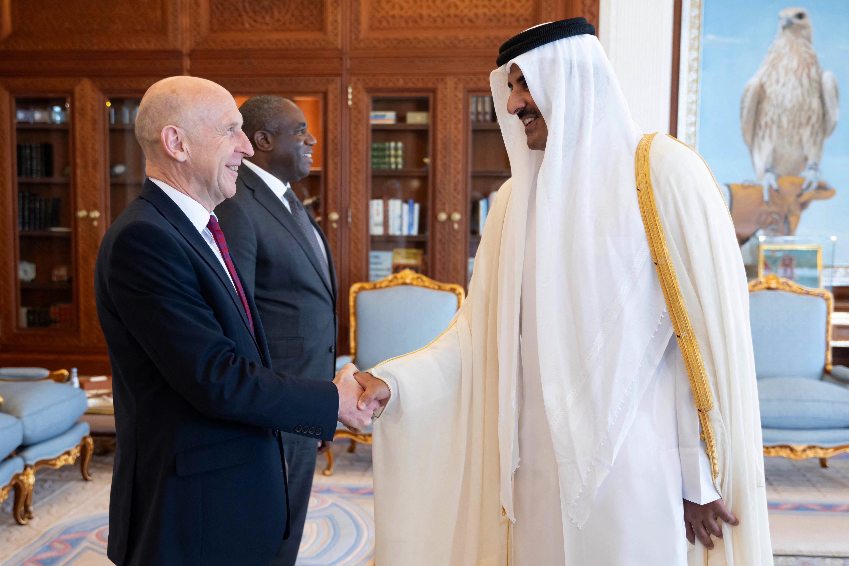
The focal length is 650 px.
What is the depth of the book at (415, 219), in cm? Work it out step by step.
Opposite edges: (415, 202), (413, 235)
True size ≈ 22.4 cm
Size in the image = sqrt((415 - 413)^2 + (235 - 202)^2) = 33 px
Depth = focal length * true size / size in the image = 650 * 22.4 / 33 = 441.2 cm
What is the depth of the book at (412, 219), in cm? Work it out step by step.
Opposite edges: (412, 199), (413, 235)
True size ≈ 24.4 cm
Size in the image = sqrt((413 - 412)^2 + (235 - 199)^2) = 36 px
Depth = focal length * true size / size in the image = 650 * 24.4 / 36 = 440.6 cm
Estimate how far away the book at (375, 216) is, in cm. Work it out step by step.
Opposite edges: (376, 199), (376, 235)
True size ≈ 24.5 cm
Size in the image = 235 - 199 = 36 px
Depth = focal length * true size / size in the image = 650 * 24.5 / 36 = 442.4 cm
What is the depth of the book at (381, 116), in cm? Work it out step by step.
Opposite edges: (370, 117), (396, 117)
True size ≈ 17.1 cm
Size in the image = 396 - 370 = 26 px
Depth = focal length * true size / size in the image = 650 * 17.1 / 26 = 427.5 cm
